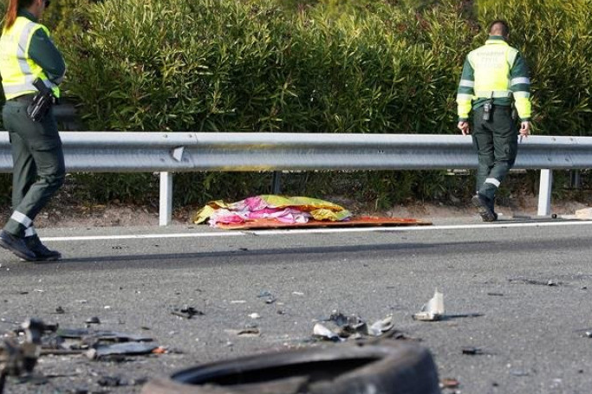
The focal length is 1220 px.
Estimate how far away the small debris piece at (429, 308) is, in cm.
617.2
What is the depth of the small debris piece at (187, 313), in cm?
619.1
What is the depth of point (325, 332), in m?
5.611
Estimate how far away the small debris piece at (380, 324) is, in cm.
578.3
